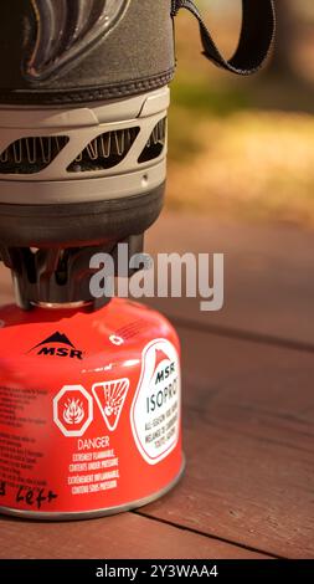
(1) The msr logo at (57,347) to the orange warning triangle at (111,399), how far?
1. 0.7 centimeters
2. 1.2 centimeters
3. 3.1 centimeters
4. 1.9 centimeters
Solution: 3
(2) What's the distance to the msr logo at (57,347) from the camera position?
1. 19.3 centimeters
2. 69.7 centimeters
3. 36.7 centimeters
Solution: 2
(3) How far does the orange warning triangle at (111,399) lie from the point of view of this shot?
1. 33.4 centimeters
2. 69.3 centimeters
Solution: 2
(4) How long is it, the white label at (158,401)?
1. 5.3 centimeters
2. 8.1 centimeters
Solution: 1
